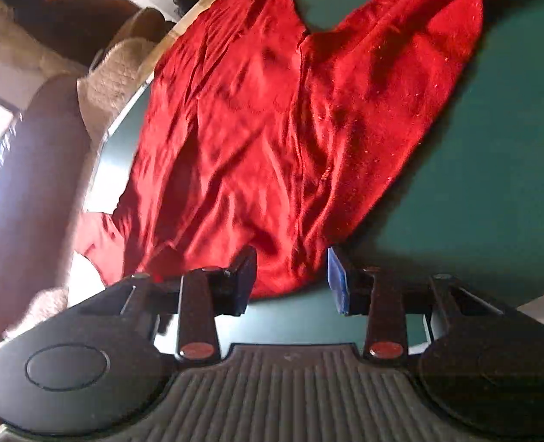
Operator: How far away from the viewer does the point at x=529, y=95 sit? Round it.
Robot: 11 centimetres
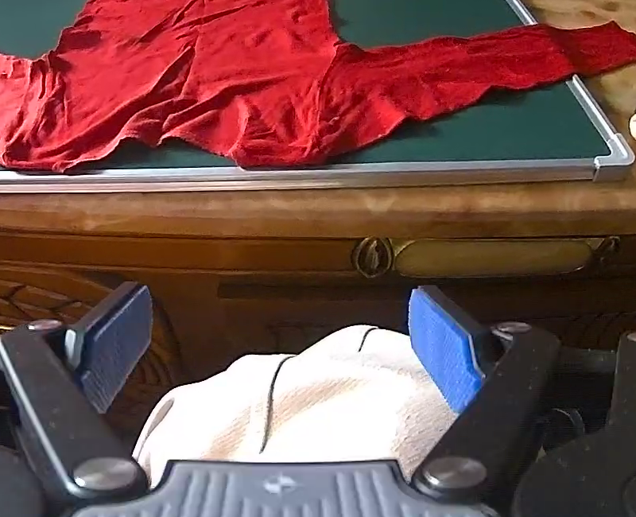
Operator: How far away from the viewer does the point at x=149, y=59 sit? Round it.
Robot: 61 centimetres
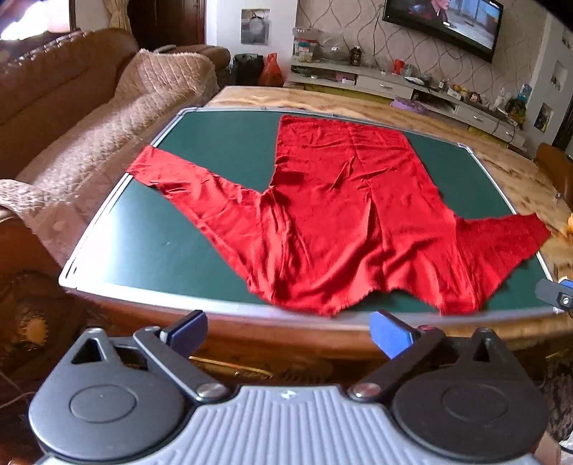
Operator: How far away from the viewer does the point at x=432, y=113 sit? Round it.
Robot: 186 centimetres
